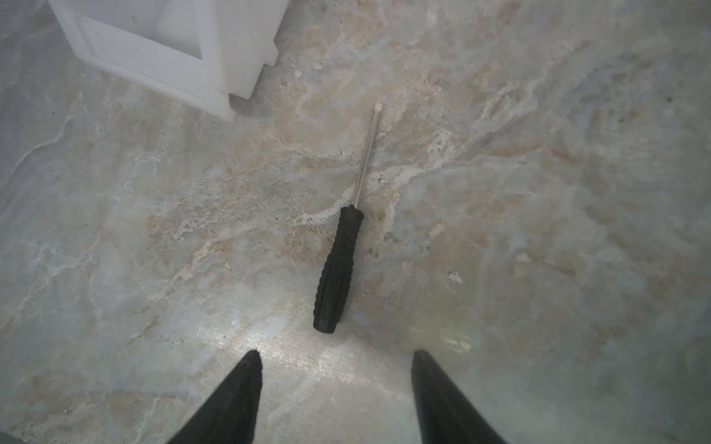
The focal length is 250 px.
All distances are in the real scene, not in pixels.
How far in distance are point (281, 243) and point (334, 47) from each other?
137 millimetres

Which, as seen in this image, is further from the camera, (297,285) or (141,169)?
(141,169)

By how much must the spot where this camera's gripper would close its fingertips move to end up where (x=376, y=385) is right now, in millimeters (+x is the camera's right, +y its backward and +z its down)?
(22, -63, 47)

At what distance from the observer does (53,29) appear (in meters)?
0.21

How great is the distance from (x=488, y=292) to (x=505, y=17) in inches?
6.84

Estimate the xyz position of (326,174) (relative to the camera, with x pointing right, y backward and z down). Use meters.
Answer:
(-0.012, -0.173, -0.029)

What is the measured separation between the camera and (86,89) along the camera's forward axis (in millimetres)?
203

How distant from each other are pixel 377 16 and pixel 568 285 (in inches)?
8.20

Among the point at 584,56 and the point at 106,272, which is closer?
the point at 584,56

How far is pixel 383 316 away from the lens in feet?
0.53

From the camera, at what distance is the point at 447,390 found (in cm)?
7.0

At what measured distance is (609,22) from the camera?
0.531 feet

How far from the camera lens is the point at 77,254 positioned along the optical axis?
0.622ft

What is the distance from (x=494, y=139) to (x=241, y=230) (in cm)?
18.0

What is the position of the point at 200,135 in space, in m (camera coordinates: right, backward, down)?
(-0.106, -0.187, -0.059)

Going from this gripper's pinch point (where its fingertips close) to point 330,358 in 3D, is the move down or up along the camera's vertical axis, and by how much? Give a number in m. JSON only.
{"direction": "down", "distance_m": 0.034}

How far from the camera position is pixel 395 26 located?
17.6 cm

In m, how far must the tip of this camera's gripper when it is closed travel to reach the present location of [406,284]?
0.08

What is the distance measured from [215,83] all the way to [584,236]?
0.769 feet

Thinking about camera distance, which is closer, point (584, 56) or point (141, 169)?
point (584, 56)

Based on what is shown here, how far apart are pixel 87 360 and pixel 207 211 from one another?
13.4cm

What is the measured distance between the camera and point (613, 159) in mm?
154

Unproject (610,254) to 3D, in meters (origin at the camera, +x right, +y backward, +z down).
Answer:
(0.161, -0.149, 0.019)

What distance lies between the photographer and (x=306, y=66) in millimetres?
181

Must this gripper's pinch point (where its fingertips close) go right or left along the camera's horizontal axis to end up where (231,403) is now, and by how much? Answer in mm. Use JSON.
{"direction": "left", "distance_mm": 29}
